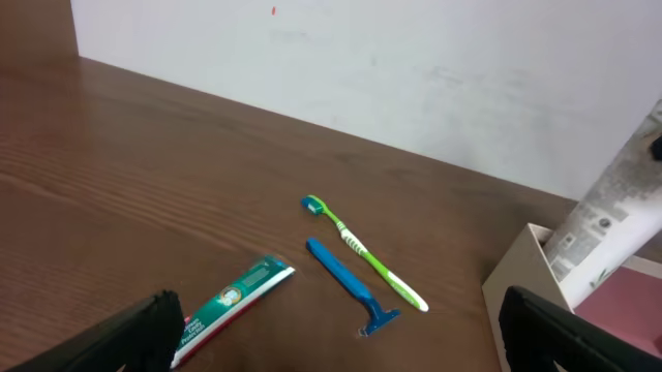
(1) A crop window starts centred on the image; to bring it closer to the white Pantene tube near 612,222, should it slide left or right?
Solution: right
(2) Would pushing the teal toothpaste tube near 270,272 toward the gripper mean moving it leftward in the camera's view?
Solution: no
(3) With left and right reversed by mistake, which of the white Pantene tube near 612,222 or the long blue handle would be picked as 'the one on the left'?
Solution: the white Pantene tube
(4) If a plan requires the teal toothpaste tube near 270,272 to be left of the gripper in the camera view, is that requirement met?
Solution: yes
